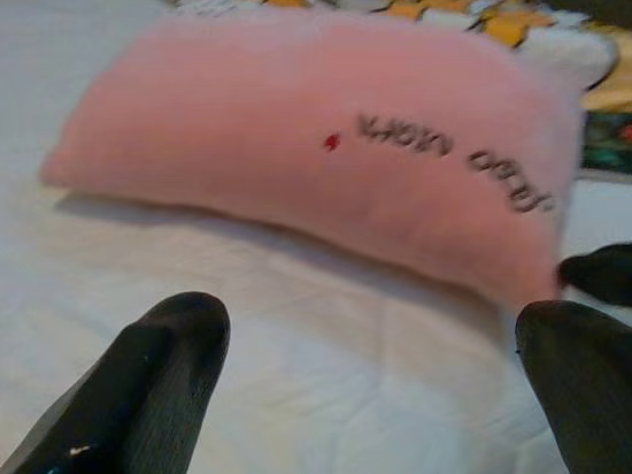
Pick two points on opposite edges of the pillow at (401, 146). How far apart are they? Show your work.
Actual span ≈ 32.1 cm
Edge pixels: (109, 69), (567, 190)
Span in pixels = √((567 - 109)² + (190 - 69)²) = 474 px
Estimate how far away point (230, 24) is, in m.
0.342
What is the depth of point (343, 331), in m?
0.306
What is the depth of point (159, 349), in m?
0.072
